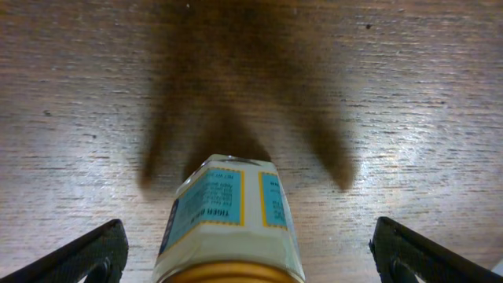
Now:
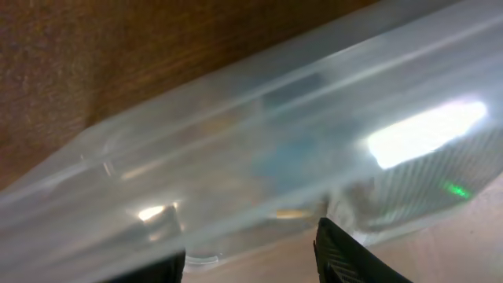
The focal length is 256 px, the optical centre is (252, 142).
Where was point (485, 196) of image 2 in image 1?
out of view
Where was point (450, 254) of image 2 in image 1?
out of view
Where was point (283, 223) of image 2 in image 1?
out of view
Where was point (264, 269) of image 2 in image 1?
out of view
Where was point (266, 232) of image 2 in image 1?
out of view
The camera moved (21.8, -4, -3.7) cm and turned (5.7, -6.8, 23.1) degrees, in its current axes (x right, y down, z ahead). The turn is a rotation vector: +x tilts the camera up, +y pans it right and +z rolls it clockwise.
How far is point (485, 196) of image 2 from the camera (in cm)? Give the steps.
Same point in image 1: out of view, so can't triangulate
Depth by eye ≈ 17.5 cm
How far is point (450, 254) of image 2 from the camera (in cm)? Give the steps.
Same point in image 1: out of view, so can't triangulate
Depth by eye ≈ 19.5 cm
